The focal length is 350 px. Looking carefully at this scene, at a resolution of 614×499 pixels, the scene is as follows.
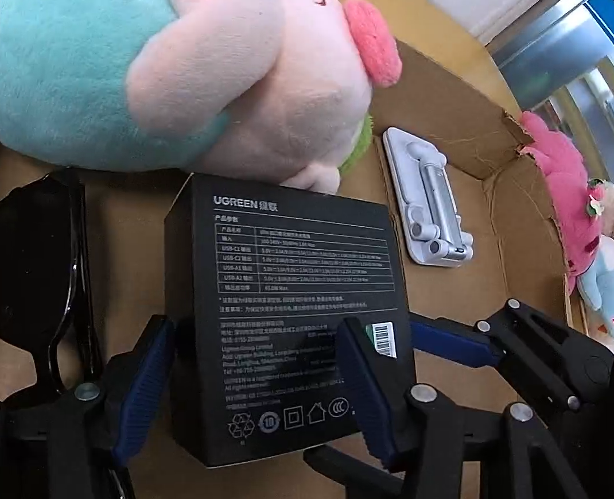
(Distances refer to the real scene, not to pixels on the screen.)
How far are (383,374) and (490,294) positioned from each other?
0.824 feet

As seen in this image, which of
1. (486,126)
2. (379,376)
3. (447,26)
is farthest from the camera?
(447,26)

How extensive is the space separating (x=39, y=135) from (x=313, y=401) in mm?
127

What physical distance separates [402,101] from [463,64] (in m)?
0.417

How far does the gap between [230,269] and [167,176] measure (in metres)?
0.071

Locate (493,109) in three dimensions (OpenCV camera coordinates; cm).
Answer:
(16.4, -11.4, 25.6)

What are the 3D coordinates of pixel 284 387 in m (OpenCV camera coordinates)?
(-0.006, 0.045, 0.109)

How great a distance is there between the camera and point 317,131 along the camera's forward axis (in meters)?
0.118

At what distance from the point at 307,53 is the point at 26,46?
84 millimetres

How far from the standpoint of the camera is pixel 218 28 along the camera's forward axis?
0.258 feet

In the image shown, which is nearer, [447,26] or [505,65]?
[447,26]

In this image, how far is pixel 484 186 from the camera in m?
0.344

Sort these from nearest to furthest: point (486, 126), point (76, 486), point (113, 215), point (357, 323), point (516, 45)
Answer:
1. point (76, 486)
2. point (357, 323)
3. point (113, 215)
4. point (486, 126)
5. point (516, 45)

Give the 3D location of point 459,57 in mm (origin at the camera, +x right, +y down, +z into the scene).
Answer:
(286, -332, 522)

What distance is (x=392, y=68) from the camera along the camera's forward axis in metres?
0.117

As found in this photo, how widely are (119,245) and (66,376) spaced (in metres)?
0.060

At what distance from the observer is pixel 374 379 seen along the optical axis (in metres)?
0.086

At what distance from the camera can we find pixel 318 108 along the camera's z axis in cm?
10.9

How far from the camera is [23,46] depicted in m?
0.059

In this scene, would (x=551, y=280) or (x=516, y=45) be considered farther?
(x=516, y=45)

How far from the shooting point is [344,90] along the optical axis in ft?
0.358

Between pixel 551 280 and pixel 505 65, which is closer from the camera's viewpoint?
pixel 551 280

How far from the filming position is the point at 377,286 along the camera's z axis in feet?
0.480
